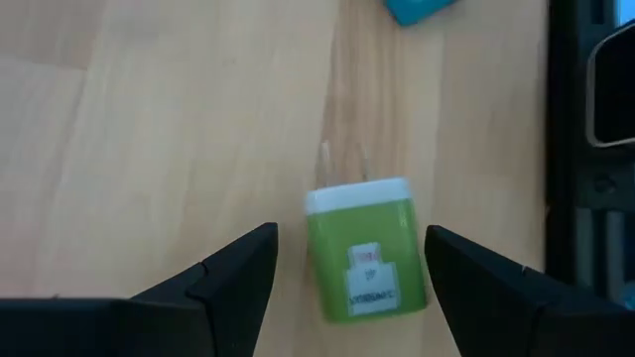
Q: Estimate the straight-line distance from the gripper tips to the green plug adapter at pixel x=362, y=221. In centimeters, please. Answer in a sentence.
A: Measured from the fingertips, the green plug adapter at pixel x=362, y=221 is 1.8 centimeters away.
